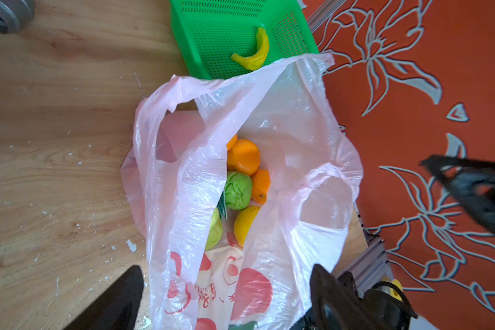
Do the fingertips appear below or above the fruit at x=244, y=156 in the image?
below
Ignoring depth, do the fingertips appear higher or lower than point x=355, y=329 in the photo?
higher
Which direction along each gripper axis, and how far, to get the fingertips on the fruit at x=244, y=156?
right: 0.043 metres, down: 0.068 metres and forward: 0.284 metres
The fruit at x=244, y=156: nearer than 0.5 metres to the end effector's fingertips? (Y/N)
Y
